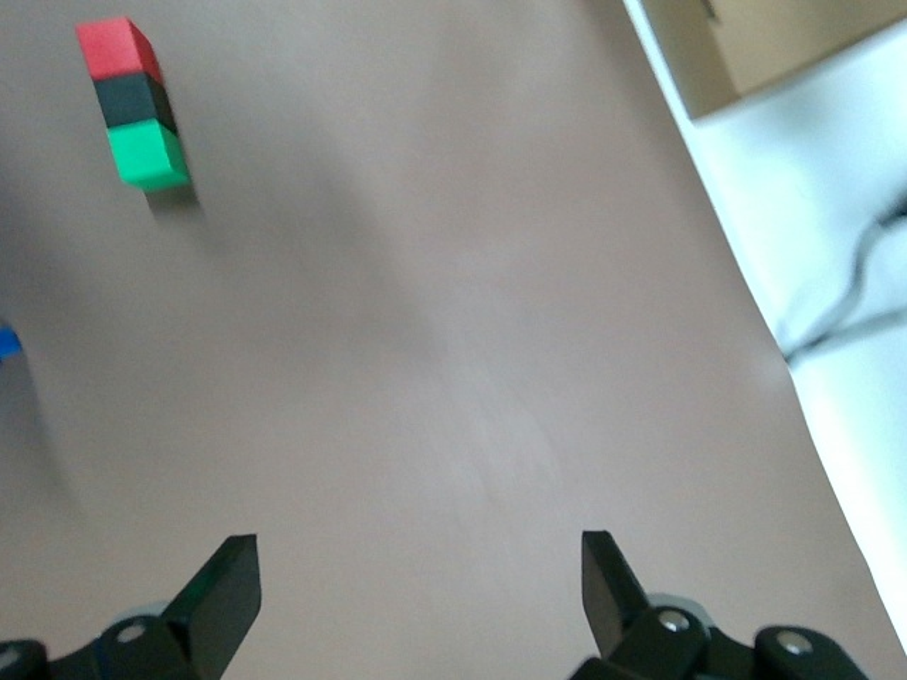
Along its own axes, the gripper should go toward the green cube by 19.9 centimeters to the left and 16.6 centimeters up.
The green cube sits 37.1 centimeters from the camera.
